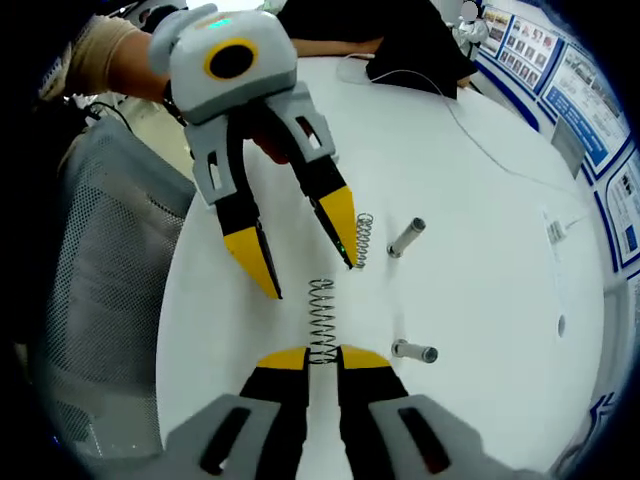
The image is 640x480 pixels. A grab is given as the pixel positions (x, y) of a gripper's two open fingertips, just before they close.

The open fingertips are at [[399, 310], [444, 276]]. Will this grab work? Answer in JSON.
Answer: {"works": false, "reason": "misses"}

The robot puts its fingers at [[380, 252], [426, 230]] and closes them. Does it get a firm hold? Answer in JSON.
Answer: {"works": true}

